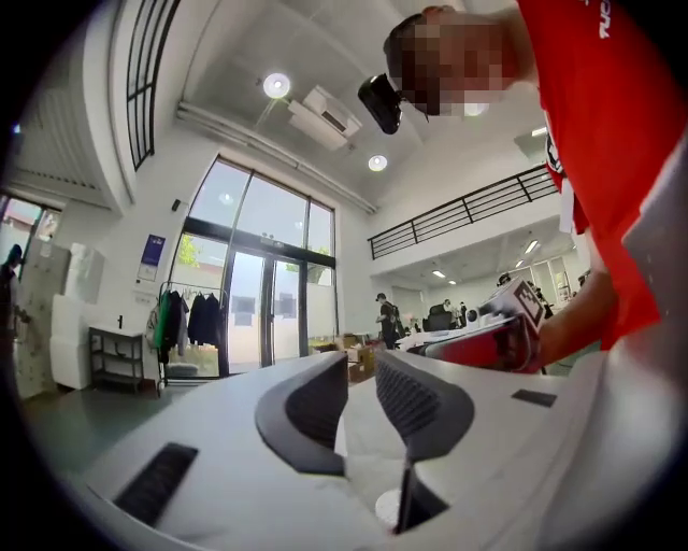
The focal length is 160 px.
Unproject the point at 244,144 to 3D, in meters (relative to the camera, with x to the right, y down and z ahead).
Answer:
(-2.188, -2.598, 2.447)

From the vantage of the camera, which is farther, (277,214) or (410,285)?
(410,285)

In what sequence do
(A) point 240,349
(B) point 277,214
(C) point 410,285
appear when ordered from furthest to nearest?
(C) point 410,285
(B) point 277,214
(A) point 240,349

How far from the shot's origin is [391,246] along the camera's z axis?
4.434 metres

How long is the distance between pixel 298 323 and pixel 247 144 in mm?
3853

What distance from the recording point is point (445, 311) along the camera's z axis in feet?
7.348

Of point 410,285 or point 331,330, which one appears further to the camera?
point 410,285

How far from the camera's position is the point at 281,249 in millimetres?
3144

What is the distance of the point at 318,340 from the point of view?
3.254 m

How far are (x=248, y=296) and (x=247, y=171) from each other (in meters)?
2.717

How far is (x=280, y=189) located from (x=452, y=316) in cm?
436.7

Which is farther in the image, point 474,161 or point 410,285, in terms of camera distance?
point 410,285

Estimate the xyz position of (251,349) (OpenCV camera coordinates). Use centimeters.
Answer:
(-169.8, 130.4, 232.9)

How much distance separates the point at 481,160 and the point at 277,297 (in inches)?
219.89

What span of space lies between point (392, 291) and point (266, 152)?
5.283 metres

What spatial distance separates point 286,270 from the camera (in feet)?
10.427

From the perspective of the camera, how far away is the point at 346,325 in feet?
11.781

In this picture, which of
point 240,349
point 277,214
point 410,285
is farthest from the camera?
point 410,285

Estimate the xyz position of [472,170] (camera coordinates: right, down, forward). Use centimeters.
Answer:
(293.8, -247.5, 303.6)

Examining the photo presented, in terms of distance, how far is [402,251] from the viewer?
13.425 feet

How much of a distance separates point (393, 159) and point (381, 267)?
3.308 meters

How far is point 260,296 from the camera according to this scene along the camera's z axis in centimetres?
270.0

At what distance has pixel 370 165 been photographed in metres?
3.696
